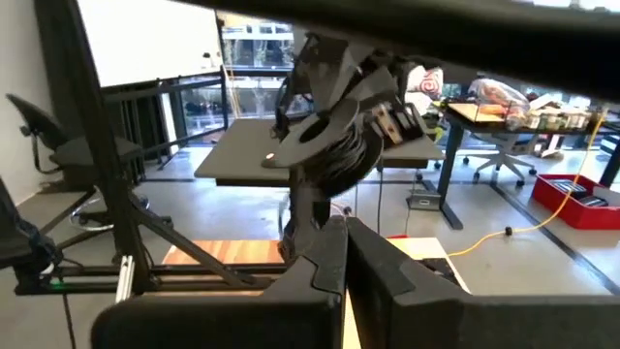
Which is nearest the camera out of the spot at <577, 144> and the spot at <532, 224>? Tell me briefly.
Looks like the spot at <532, 224>.
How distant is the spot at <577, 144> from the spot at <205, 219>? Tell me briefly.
About 3.97 m, straight-line.
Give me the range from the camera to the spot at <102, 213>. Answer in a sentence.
I'd say 2.08 m.
